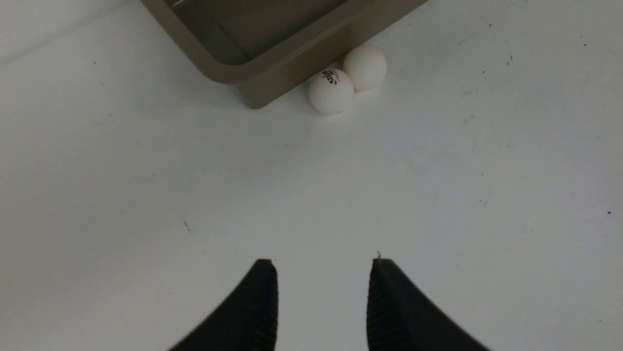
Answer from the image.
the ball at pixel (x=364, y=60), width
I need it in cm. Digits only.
3.6
